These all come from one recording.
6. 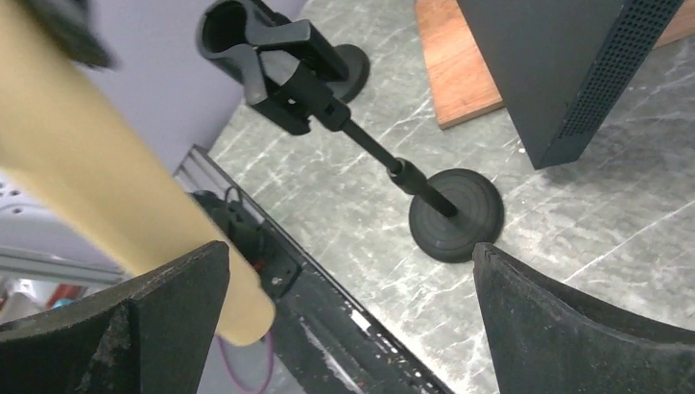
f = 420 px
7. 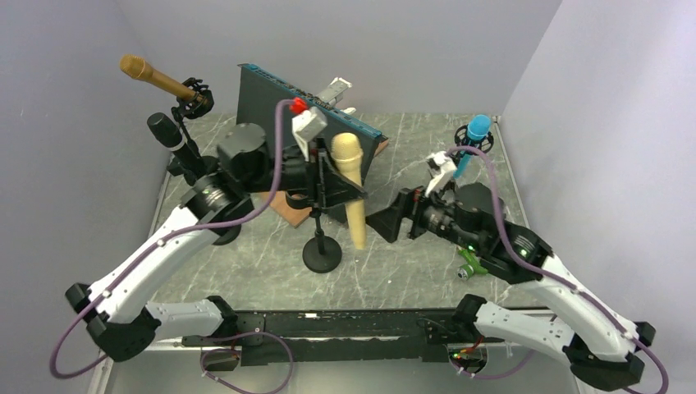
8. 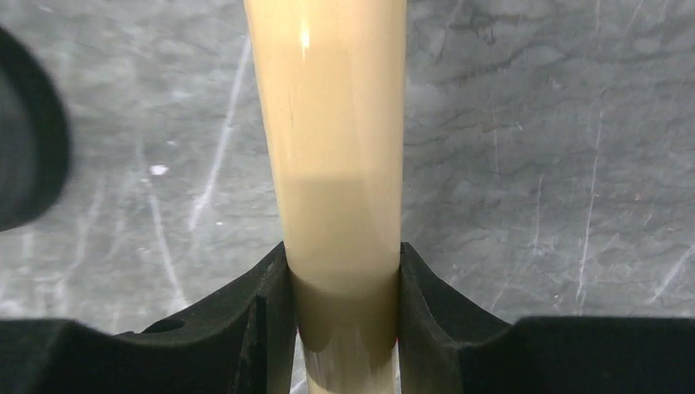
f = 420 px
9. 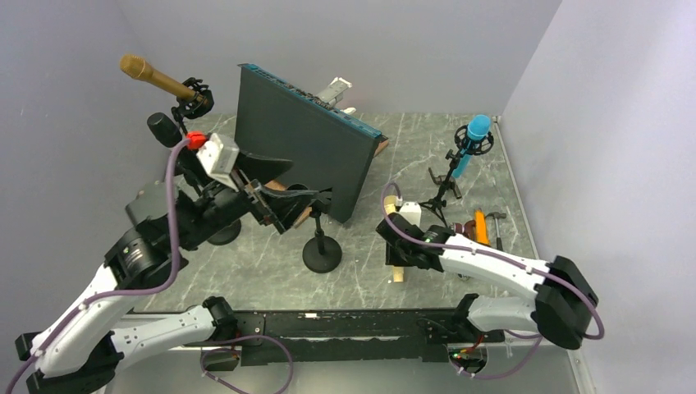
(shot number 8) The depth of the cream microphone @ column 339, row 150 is 8.8 cm.
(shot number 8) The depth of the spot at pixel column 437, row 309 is 8.3 cm.
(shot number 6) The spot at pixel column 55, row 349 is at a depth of 6.9 cm.
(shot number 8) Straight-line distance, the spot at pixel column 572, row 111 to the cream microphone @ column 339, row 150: 12.8 cm.
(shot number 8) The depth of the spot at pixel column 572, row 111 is 16.9 cm.
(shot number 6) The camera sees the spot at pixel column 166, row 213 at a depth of 13.3 cm.
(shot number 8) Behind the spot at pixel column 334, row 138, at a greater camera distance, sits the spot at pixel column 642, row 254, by 9.8 cm.
